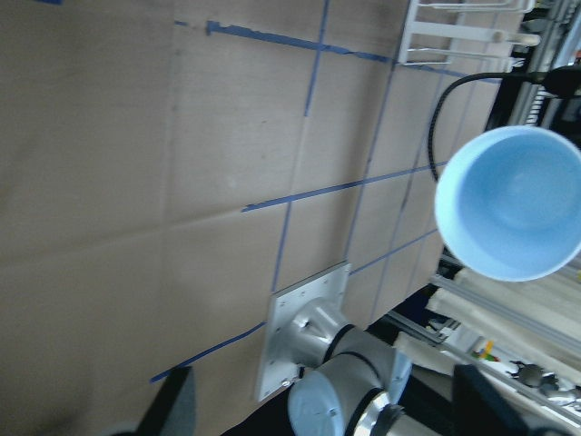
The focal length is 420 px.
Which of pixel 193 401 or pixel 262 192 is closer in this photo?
pixel 193 401

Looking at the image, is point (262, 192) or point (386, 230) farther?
point (386, 230)

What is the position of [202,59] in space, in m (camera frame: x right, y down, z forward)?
(-0.105, -0.181, 0.481)

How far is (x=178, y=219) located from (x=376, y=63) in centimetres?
45.9

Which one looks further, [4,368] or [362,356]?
[362,356]

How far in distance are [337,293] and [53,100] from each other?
0.732m

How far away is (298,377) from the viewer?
0.985 meters

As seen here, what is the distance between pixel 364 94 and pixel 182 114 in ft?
1.283

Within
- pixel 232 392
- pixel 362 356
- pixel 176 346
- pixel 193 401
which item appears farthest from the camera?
pixel 232 392

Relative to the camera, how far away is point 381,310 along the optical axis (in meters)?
1.289

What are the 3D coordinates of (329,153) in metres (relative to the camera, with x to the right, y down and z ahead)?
(0.064, -0.114, 0.750)

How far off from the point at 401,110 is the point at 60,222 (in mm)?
701

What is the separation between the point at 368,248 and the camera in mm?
1034

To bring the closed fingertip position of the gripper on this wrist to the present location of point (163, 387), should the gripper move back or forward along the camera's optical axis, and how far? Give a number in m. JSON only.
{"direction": "back", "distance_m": 0.033}

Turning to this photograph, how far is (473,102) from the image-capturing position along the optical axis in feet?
3.961

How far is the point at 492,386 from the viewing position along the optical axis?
12.4 cm

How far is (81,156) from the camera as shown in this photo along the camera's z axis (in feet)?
1.366

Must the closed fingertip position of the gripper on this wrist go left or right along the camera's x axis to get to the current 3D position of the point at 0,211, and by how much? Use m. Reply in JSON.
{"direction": "left", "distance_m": 0.278}

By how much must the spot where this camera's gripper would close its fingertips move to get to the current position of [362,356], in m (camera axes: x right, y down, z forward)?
(0.110, 0.190, 0.590)

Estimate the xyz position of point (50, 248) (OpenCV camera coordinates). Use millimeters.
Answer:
(-249, 31, 428)

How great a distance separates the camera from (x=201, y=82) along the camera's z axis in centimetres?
49.0

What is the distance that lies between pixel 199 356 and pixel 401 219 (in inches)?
26.30

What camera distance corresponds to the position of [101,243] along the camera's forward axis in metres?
0.469

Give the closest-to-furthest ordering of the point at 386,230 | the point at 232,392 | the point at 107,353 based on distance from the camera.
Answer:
the point at 107,353, the point at 232,392, the point at 386,230

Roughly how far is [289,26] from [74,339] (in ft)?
1.559

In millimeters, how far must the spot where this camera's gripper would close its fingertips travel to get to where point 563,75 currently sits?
324

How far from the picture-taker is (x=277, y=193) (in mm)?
678
